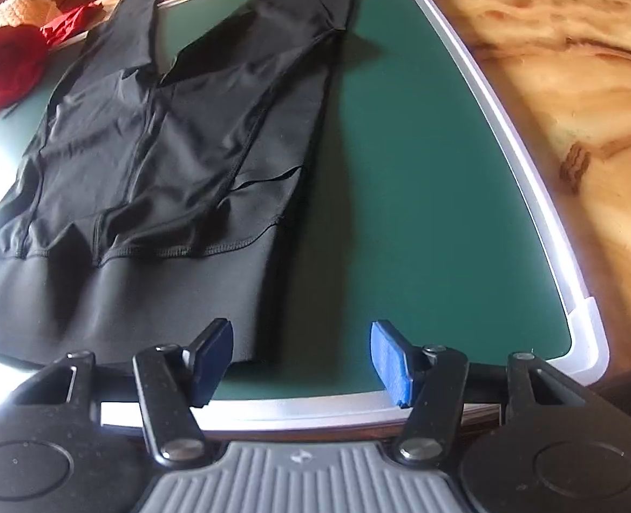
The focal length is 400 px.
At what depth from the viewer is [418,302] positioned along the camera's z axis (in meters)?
0.208

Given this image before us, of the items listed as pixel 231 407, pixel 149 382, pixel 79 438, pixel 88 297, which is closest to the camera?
pixel 79 438

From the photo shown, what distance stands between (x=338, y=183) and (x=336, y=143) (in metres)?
0.038

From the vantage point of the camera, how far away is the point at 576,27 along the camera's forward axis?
13.56 inches

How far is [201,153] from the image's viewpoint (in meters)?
0.292

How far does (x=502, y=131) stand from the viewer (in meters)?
0.258

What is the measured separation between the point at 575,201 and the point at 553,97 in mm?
118

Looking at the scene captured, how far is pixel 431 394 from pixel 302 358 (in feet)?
0.439

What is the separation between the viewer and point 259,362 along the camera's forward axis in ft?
0.663

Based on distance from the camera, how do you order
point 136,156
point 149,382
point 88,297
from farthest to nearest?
point 136,156 → point 88,297 → point 149,382

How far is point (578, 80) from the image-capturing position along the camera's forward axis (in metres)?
0.296

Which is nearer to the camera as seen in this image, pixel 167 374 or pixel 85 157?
pixel 167 374

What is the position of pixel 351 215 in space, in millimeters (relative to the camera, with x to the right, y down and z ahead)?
(22, -25, 243)

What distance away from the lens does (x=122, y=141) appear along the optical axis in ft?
1.057

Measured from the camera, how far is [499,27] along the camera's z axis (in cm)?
35.4

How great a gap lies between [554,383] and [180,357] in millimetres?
90

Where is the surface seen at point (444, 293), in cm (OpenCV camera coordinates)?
(6.9, 2.0, 20.8)

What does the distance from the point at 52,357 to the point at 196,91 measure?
0.259 meters

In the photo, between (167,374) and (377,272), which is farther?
(377,272)

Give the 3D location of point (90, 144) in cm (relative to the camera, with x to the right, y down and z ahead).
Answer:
(-21.4, -10.5, 33.1)

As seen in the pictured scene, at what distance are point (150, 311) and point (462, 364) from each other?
18.9cm

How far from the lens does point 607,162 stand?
0.803 feet

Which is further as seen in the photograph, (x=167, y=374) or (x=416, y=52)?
(x=416, y=52)
